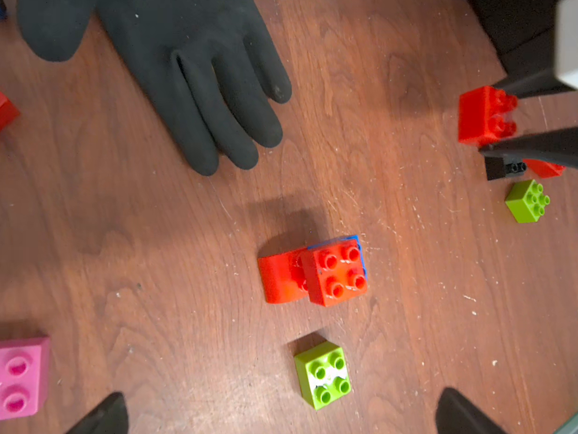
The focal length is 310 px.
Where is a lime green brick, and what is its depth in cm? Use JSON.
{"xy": [321, 366], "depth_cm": 22.1}
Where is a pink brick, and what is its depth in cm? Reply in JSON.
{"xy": [3, 370], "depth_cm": 15.4}
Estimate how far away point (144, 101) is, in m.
0.206
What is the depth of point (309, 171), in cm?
25.4
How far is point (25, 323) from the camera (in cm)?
17.3
